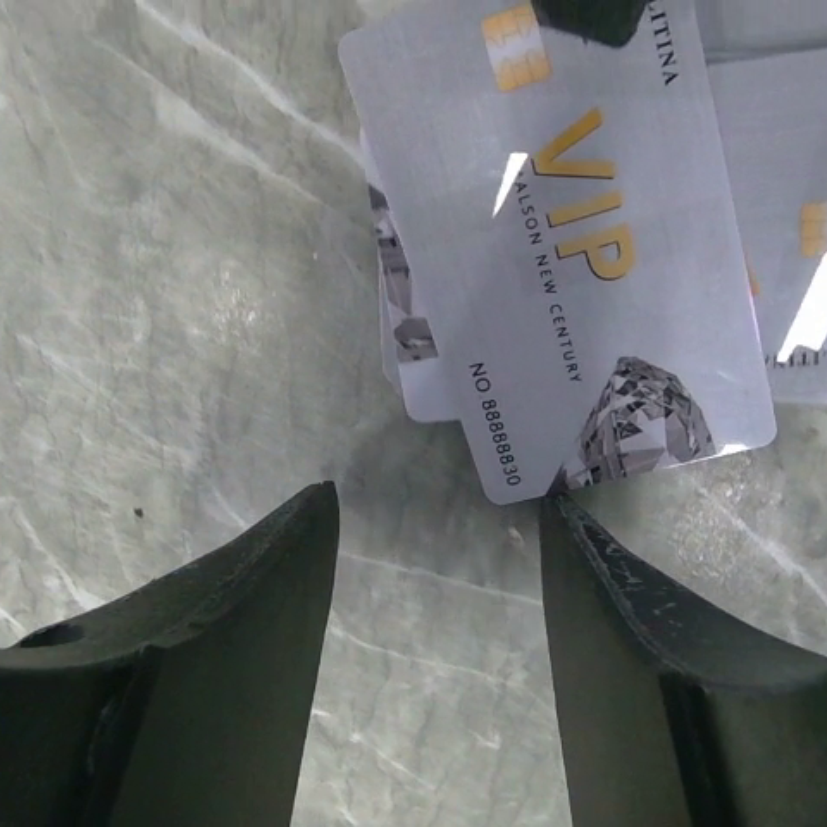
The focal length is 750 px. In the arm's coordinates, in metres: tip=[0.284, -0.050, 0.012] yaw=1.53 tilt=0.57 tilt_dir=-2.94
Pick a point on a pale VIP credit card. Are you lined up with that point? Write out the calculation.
Pale VIP credit card: pixel (543, 133)
Going straight down, the gripper lands at: (443, 492)
Gap right in the picture: about 0.019 m
Gap up in the picture: about 0.070 m
Picture right, in the arm's axes = (cos(yaw), sin(yaw)) = (cos(1.53), sin(1.53)) = (0.041, 0.999)
Picture up, in the arm's axes = (-sin(yaw), cos(yaw)) = (-0.999, 0.041)
Move = gap right * picture right + gap up * picture up = 0.019 * (0.041, 0.999) + 0.070 * (-0.999, 0.041) = (-0.069, 0.022) m
Goal = tip + move = (0.284, -0.050) + (-0.069, 0.022) = (0.215, -0.028) m
Length of the move = sqrt((-0.069)^2 + 0.022^2) = 0.072 m
Lined up (within 0.02 m)? 0.072 >= 0.02, so no
